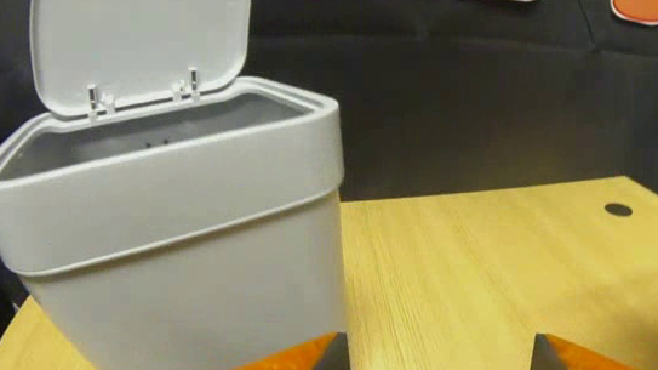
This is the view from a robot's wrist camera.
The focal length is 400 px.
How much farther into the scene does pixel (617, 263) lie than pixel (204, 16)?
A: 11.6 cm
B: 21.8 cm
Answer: A
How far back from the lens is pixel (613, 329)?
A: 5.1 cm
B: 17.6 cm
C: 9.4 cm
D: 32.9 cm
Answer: D
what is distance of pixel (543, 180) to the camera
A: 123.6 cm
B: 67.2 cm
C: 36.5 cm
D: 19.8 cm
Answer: B
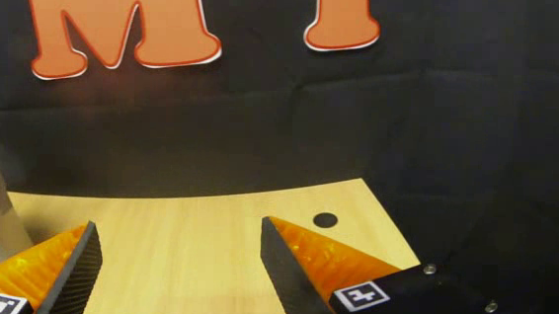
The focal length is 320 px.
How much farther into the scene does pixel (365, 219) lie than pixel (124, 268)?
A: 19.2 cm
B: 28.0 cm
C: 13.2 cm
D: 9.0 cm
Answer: C
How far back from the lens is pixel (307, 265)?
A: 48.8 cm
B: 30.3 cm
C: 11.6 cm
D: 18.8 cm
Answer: C
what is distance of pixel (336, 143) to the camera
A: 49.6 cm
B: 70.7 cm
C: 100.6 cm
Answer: B
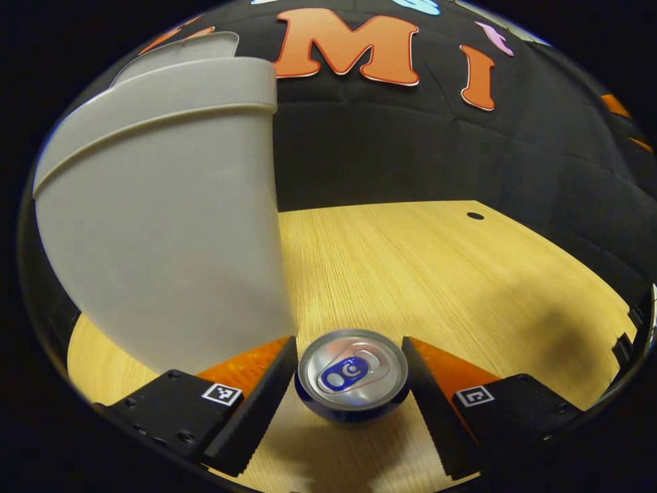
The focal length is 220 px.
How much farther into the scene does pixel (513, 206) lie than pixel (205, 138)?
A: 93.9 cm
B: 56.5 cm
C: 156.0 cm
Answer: B
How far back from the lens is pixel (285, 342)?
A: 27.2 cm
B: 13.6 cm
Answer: B
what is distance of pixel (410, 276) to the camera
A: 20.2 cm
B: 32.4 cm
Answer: B
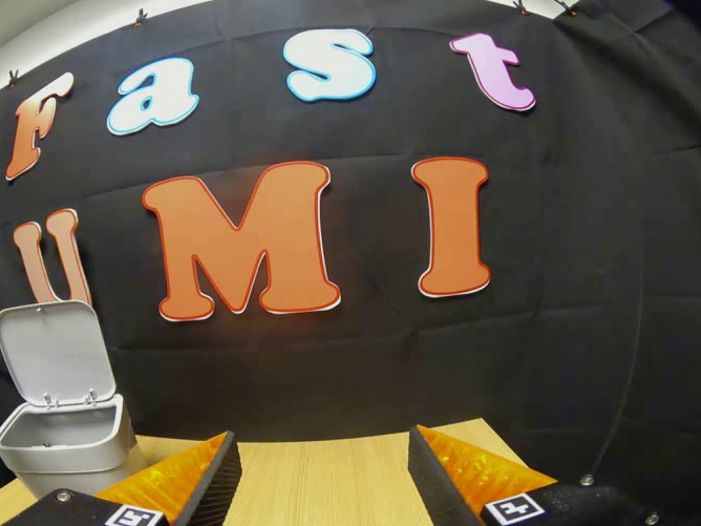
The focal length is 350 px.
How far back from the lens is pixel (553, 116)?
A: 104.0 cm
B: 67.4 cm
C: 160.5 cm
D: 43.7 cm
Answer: B
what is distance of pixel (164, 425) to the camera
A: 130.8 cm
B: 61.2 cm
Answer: B
